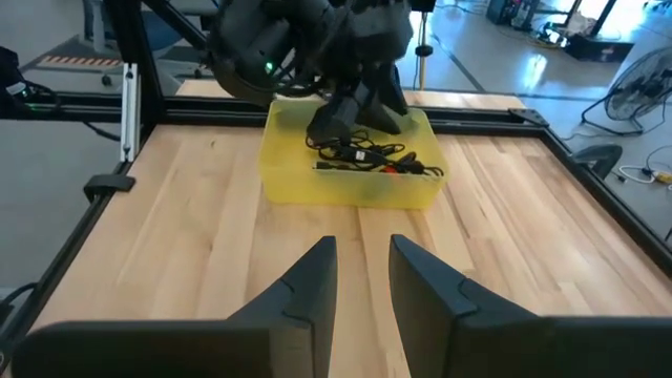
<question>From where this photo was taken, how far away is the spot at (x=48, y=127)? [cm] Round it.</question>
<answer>Close to 188 centimetres.</answer>
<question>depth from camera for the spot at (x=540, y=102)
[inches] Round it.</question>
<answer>Roughly 109 inches from the viewpoint.</answer>
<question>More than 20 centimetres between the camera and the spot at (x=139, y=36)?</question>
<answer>Yes.</answer>
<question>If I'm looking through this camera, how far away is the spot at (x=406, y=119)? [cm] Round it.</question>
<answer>That's 58 centimetres.</answer>
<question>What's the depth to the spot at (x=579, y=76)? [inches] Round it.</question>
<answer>Approximately 128 inches.</answer>
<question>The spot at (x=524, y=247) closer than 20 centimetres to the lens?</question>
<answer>No.</answer>
